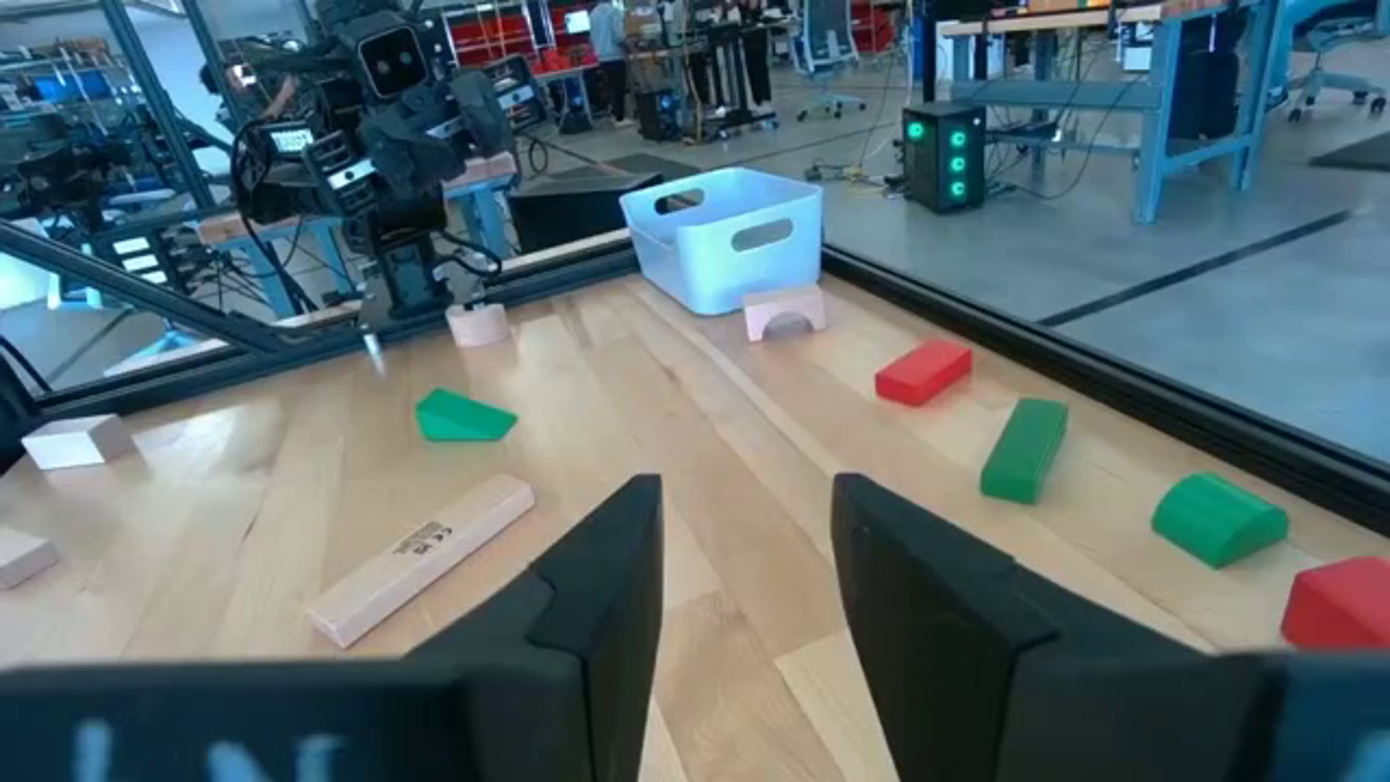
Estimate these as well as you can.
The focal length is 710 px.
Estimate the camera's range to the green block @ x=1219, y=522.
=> I'd say 289 mm.
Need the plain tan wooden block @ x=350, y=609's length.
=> Estimated 122 mm.
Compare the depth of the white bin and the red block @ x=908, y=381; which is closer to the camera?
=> The red block sits closer.
